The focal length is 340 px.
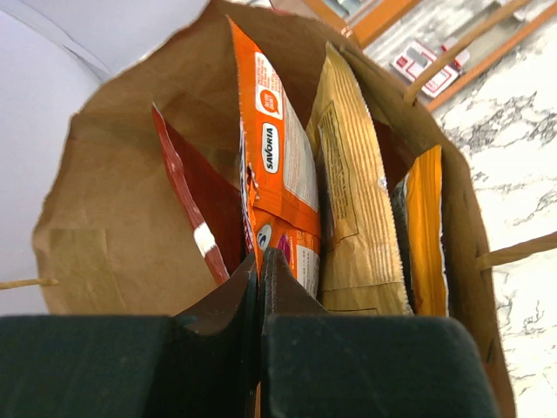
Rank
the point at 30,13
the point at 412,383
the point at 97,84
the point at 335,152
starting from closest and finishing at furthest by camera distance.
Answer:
the point at 412,383, the point at 335,152, the point at 30,13, the point at 97,84

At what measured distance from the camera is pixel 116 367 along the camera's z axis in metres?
0.03

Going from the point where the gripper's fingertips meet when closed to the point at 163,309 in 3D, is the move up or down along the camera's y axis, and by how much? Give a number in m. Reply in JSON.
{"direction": "down", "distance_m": 0.061}

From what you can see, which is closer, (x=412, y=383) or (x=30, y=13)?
(x=412, y=383)

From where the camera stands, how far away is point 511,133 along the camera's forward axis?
365mm

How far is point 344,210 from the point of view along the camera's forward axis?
157 millimetres

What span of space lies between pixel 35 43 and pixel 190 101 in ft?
1.27

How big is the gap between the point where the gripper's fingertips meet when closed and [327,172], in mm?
54

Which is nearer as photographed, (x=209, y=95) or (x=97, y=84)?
(x=209, y=95)

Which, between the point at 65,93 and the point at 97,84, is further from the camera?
the point at 97,84

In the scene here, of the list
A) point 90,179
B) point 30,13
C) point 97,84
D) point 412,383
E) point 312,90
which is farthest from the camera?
point 97,84

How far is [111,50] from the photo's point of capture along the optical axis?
54.0 cm

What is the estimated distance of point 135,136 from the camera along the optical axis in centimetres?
24.3

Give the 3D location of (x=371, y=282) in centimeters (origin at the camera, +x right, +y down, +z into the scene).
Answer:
(3.8, 2.9, 14.4)

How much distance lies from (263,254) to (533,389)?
34.6cm

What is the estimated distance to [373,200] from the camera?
0.472 feet

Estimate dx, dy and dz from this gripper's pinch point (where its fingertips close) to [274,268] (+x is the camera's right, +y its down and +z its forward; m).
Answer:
(0.005, 0.000, -0.034)

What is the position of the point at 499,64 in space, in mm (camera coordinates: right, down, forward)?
(247, -169, 381)

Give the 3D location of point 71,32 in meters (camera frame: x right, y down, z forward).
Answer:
(-0.306, -0.264, 0.492)

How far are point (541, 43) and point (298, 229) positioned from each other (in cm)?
39.7

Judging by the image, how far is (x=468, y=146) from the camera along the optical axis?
1.236 feet

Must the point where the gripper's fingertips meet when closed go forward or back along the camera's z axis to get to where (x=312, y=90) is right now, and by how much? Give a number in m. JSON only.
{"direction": "forward", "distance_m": 0.073}

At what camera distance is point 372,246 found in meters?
0.14

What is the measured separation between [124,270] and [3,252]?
5.60 inches

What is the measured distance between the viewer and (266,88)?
0.483 feet

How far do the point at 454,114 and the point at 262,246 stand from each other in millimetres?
345

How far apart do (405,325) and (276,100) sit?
0.13 m
